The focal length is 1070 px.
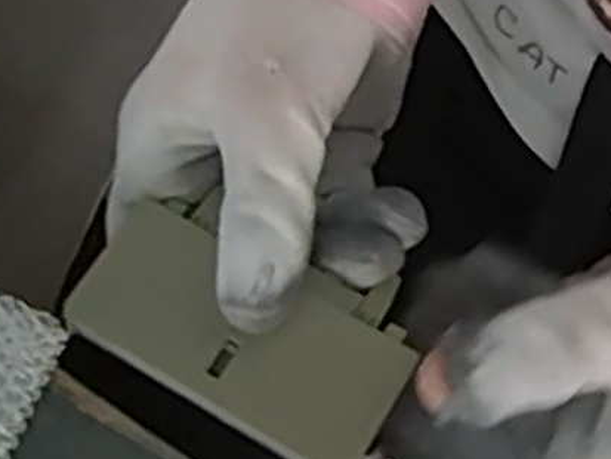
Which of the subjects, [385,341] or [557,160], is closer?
[385,341]

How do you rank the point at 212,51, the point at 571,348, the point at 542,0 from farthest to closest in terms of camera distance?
the point at 542,0 > the point at 212,51 > the point at 571,348

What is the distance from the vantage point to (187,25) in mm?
298

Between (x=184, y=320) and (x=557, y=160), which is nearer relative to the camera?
(x=184, y=320)

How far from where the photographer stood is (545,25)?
1.225 feet

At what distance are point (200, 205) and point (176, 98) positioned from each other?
0.030 meters

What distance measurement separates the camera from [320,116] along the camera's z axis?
278 millimetres

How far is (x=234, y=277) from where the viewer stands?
0.273m

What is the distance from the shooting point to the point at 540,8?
0.373m

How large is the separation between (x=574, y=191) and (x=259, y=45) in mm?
164

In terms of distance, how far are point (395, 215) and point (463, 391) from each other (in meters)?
0.054

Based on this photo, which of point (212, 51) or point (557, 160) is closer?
point (212, 51)

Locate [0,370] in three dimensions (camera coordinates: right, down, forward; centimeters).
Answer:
(-7.7, 3.6, 27.2)

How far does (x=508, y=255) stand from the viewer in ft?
1.063

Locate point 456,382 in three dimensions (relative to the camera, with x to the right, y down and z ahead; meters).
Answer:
(0.036, 0.037, 0.254)

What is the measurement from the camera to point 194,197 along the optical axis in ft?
0.974

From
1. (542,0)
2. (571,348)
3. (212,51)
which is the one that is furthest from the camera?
(542,0)

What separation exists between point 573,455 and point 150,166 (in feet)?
0.457

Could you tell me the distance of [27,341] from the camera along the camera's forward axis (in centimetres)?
27.4

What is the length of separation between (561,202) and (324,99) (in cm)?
14.6

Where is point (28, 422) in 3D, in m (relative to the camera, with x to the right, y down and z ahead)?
(-0.069, 0.049, 0.272)

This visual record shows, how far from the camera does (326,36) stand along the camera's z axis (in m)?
0.276
